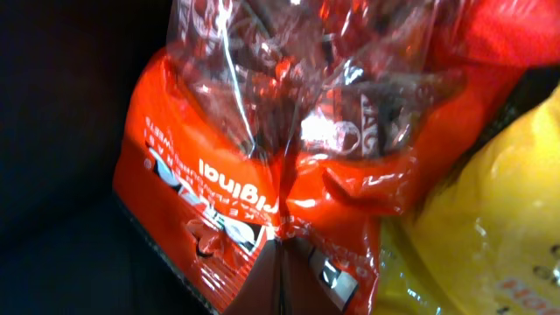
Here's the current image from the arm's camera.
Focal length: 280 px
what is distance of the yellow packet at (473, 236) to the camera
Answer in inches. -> I'd estimate 2.8 inches.
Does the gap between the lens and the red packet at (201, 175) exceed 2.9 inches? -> Yes
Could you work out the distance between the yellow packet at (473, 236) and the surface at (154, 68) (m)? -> Around 0.105 metres, point to point.
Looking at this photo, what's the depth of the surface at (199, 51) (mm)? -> The surface at (199, 51) sits about 89 millimetres away.
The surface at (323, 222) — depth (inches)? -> 3.1 inches from the camera.
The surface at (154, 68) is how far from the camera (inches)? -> Roughly 3.7 inches from the viewpoint.
